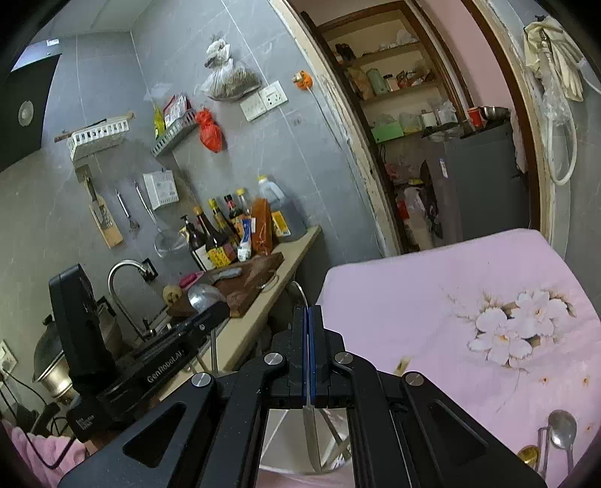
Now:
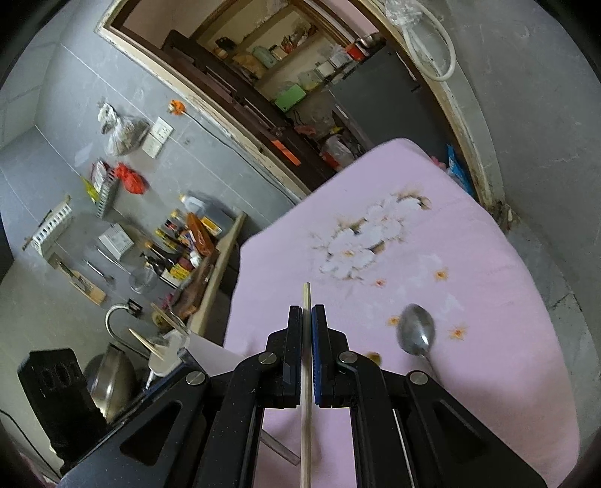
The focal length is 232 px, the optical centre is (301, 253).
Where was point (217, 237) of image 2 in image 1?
[280, 239]
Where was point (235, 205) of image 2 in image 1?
[315, 214]
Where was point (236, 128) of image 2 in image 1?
[356, 135]
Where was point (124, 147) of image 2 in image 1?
[223, 92]
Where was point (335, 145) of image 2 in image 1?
[412, 197]
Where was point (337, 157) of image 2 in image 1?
[411, 210]
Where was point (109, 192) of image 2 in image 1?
[179, 133]
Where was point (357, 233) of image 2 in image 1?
[510, 317]
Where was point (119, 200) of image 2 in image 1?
[184, 147]
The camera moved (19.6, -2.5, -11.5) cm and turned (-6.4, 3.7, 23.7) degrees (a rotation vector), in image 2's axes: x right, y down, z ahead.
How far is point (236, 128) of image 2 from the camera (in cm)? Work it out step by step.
Same point in image 1: (356, 135)
Lens distortion: too large to triangulate
Depth by eye ≈ 73.0 cm
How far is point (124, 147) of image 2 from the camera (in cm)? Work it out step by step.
Same point in image 1: (223, 92)
Lens distortion: too large to triangulate
Depth by eye ≈ 64.3 cm
